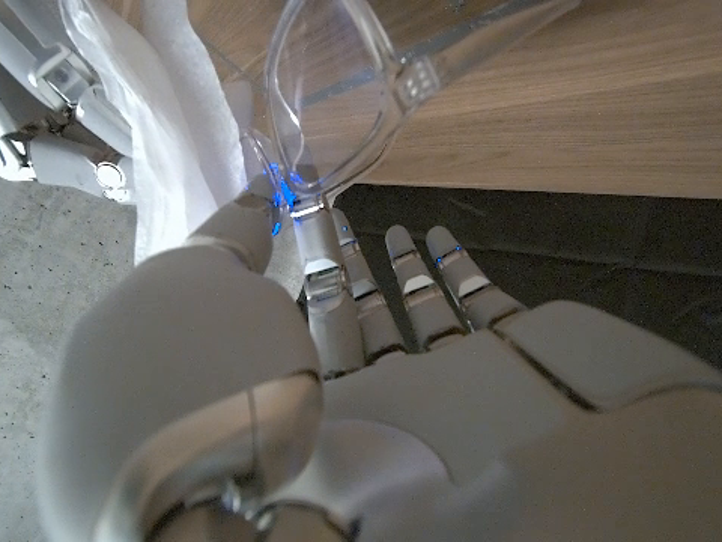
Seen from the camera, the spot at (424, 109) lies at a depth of 0.436 m.
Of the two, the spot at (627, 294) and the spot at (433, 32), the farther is the spot at (627, 294).
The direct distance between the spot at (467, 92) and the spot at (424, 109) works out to 0.068 m.
